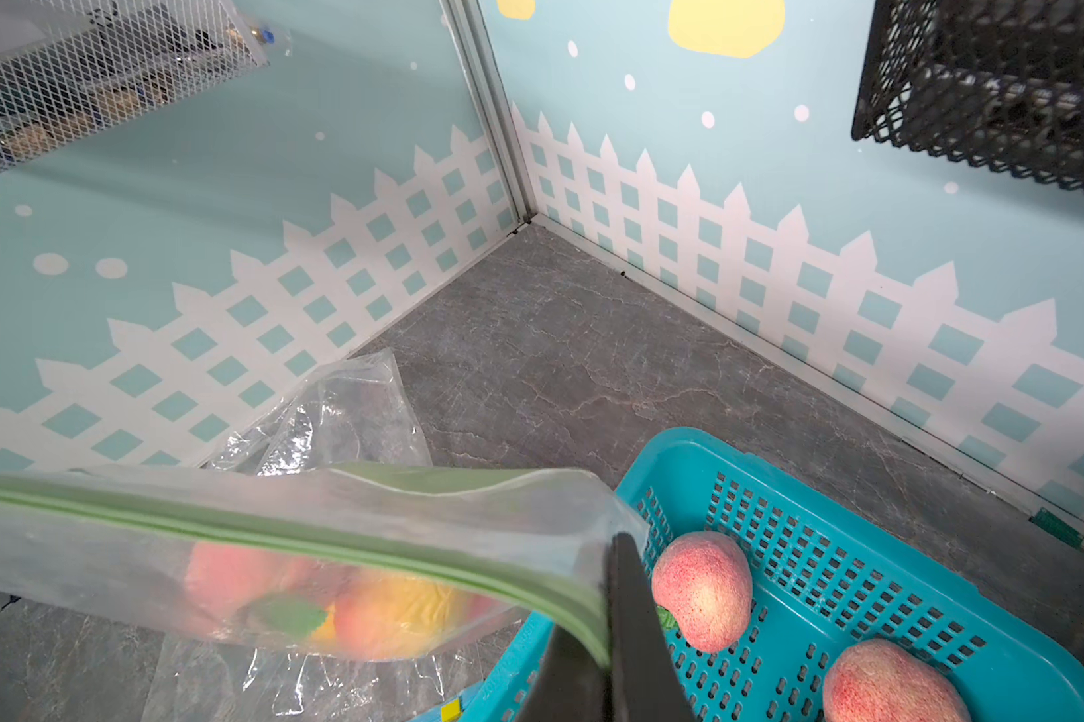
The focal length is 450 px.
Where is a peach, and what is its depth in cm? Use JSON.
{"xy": [702, 578], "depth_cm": 30.7}
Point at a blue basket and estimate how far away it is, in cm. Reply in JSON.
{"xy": [843, 583], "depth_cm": 30.1}
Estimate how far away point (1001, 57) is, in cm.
12.6
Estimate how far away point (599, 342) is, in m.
0.536
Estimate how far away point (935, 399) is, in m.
0.415
